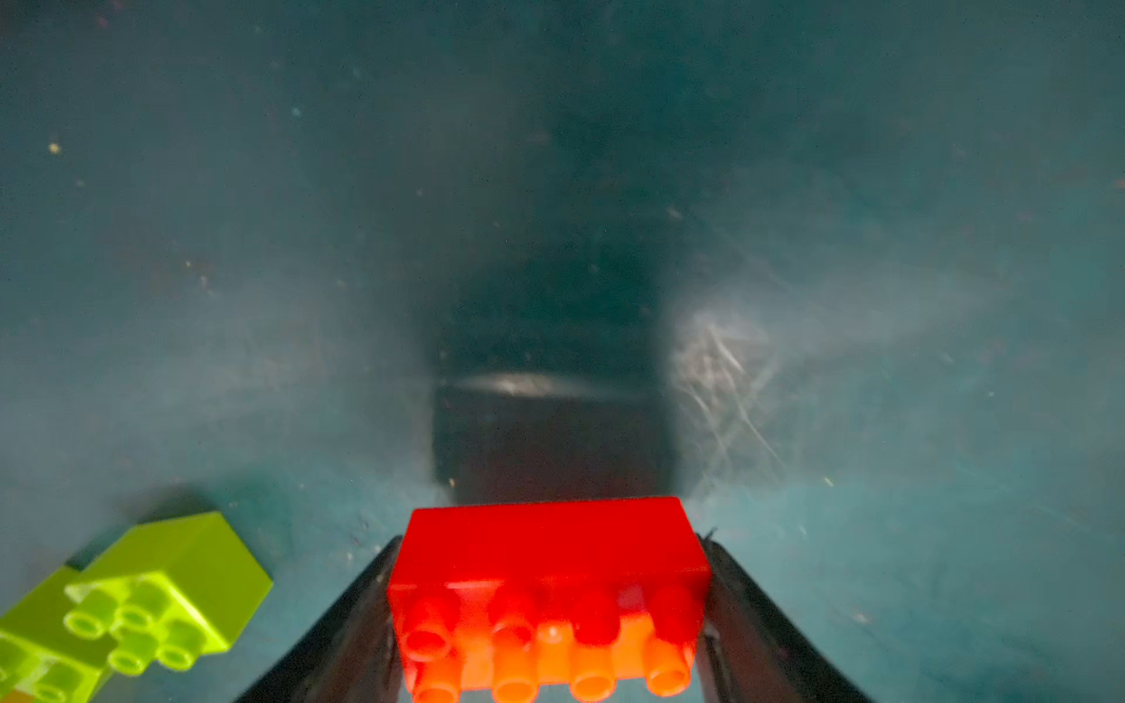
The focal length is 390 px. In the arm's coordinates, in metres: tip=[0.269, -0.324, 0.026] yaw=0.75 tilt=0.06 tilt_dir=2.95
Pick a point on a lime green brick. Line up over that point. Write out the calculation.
Lime green brick: at (173, 589)
Spot straight below the gripper: (557, 563)
Gap right in the picture ≈ -0.098 m
Gap up in the picture ≈ -0.010 m
Picture right, in the arm's axes = (cos(yaw), sin(yaw)) = (cos(0.75), sin(0.75)) = (0.732, 0.682)
Picture up, in the arm's axes = (-sin(yaw), cos(yaw)) = (-0.682, 0.732)
Move = gap right · picture right + gap up · picture up = -0.098 · (0.732, 0.682) + (-0.010) · (-0.682, 0.732) = (-0.065, -0.074) m
Target = tip + move = (0.269, -0.324) + (-0.065, -0.074) = (0.204, -0.398) m
Distance to move = √((-0.065)² + (-0.074)²) = 0.098 m
Lined up already (within 0.02 m)? 0.098 ≥ 0.02, so no
